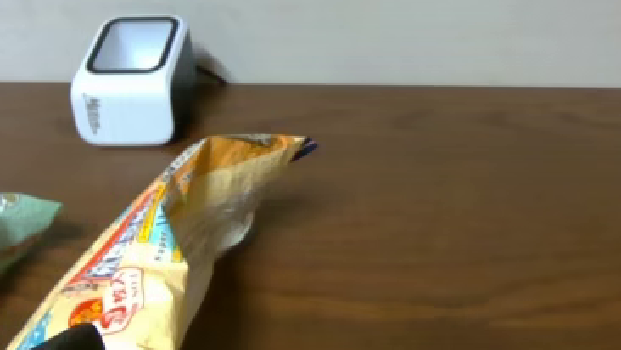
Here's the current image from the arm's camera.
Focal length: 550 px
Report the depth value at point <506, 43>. It's roughly 558 millimetres from the lens.
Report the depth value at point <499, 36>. It's roughly 554 millimetres from the lens.
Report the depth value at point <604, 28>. It's roughly 534 millimetres from the lens.
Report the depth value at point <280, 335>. It's roughly 320 millimetres from the lens.
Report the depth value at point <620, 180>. It's roughly 425 millimetres from the lens.
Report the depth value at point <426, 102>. It's roughly 573 millimetres from the lens.
